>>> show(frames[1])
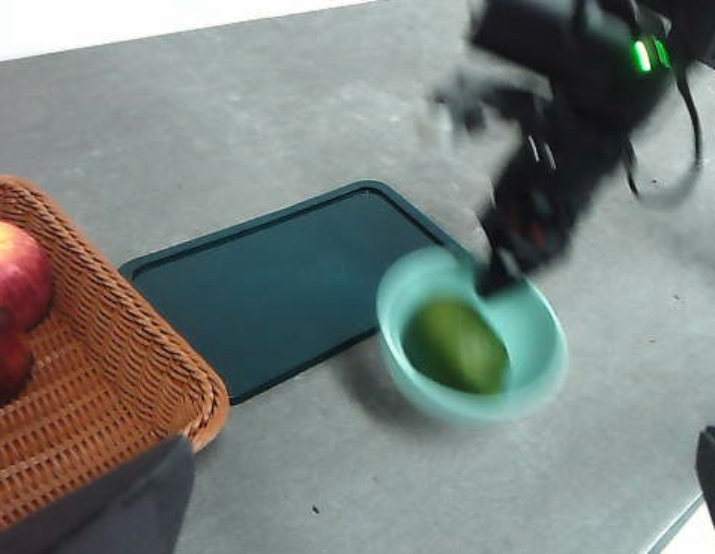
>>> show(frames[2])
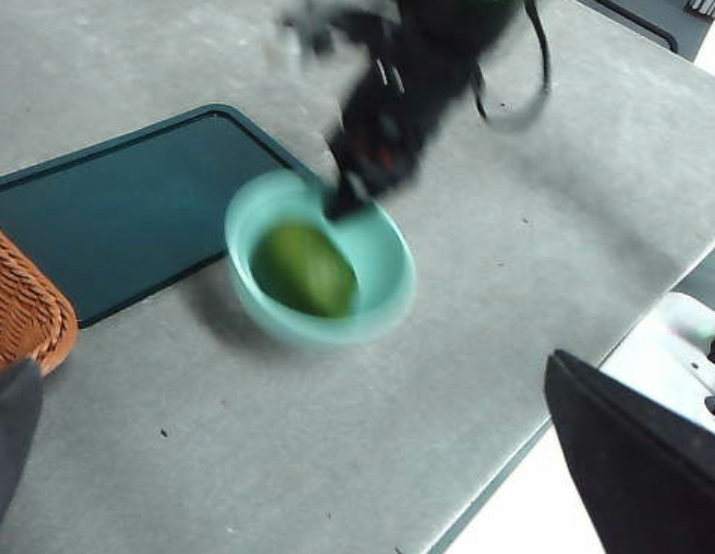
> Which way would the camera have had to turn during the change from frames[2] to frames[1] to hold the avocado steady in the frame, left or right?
right
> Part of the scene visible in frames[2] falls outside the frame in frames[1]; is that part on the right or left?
right
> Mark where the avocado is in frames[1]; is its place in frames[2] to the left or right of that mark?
left
